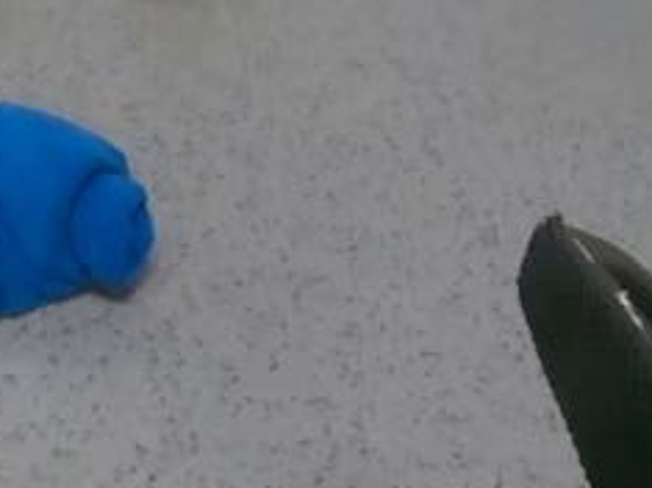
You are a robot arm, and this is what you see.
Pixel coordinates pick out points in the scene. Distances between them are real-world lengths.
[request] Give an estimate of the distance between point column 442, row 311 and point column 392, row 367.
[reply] 3.8 centimeters
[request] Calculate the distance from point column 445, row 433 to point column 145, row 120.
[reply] 20.4 centimeters
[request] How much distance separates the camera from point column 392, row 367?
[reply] 34.0 centimeters
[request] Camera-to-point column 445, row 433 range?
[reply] 32.2 centimeters
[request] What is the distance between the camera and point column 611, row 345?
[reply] 10.4 centimeters
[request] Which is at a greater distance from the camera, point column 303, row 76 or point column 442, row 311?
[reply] point column 303, row 76
